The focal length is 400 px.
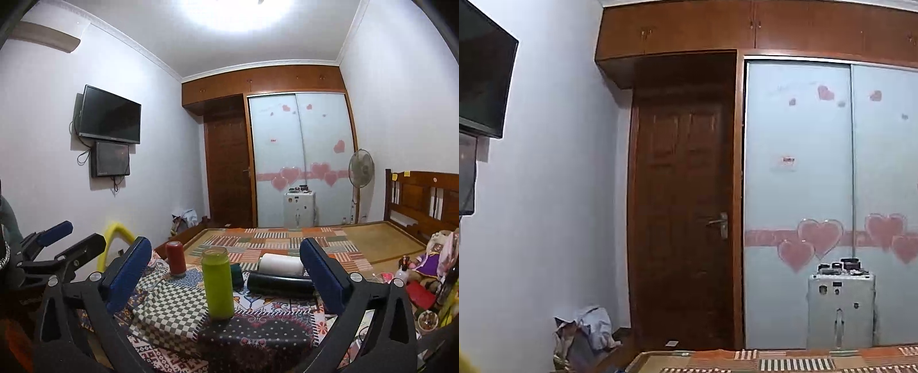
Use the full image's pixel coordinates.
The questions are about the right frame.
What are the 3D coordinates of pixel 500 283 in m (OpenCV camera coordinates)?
(-0.857, 0.371, 1.570)

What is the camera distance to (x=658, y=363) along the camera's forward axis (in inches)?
55.97

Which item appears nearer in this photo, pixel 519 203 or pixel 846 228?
pixel 519 203

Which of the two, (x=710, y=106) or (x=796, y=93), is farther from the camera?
(x=710, y=106)

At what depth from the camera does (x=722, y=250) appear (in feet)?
9.731

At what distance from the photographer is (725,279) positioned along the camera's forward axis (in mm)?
2932

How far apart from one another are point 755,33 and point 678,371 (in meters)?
2.105

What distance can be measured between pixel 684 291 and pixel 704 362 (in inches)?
62.91

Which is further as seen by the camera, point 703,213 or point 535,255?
point 703,213

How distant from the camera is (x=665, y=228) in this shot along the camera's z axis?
3.086 metres

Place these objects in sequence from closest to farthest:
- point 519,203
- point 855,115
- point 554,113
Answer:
point 519,203 < point 554,113 < point 855,115

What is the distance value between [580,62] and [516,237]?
4.054ft

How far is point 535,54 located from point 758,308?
1.964m

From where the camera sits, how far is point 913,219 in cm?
218.2

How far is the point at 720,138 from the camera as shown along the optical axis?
10.117 feet

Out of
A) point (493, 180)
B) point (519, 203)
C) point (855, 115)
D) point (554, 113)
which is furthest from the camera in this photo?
point (855, 115)

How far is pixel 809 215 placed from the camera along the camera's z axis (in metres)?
2.328

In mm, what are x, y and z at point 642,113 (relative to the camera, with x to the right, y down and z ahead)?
(-404, -611, 3251)

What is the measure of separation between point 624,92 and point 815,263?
2.085 metres

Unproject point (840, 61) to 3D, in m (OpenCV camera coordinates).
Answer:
(0.939, -0.858, 2.372)

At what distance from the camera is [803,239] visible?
2.318 m

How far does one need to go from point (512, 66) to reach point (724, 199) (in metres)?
1.922

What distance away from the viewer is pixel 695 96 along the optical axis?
125.10 inches
